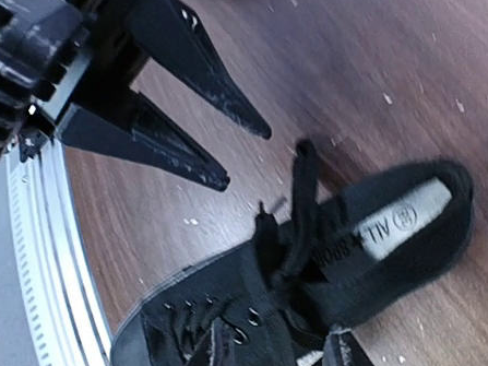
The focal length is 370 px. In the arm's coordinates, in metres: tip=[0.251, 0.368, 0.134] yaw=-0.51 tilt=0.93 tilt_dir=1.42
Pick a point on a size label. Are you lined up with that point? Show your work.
Size label: at (367, 244)
Going straight down, the gripper lands at: (367, 315)
Offset right in the image ≈ 0.013 m
Offset up in the image ≈ 0.035 m
Image right, in the arm's axes = (cos(yaw), sin(yaw)) = (cos(-0.51), sin(-0.51)) = (0.873, -0.488)
Image up, in the arm's axes = (-sin(yaw), cos(yaw)) = (0.488, 0.873)
Move = offset right * image right + offset up * image up = 0.013 * (0.873, -0.488) + 0.035 * (0.488, 0.873) = (0.028, 0.024) m
Target = tip + move = (0.251, 0.368) + (0.028, 0.024) = (0.279, 0.392) m
Length of the move = sqrt(0.028^2 + 0.024^2) = 0.037 m
Lined up (within 0.02 m)? 0.037 >= 0.02, so no
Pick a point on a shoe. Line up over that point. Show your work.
Shoe: at (318, 271)
Going straight down, the gripper lands at: (367, 315)
Offset right in the image ≈ -0.010 m
Offset up in the image ≈ 0.024 m
Image right, in the arm's axes = (cos(yaw), sin(yaw)) = (cos(-0.51), sin(-0.51)) = (0.873, -0.488)
Image up, in the arm's axes = (-sin(yaw), cos(yaw)) = (0.488, 0.873)
Move = offset right * image right + offset up * image up = -0.010 * (0.873, -0.488) + 0.024 * (0.488, 0.873) = (0.003, 0.026) m
Target = tip + move = (0.251, 0.368) + (0.003, 0.026) = (0.254, 0.394) m
Length of the move = sqrt(0.003^2 + 0.026^2) = 0.026 m
Already lined up (within 0.02 m)? 0.026 >= 0.02, so no
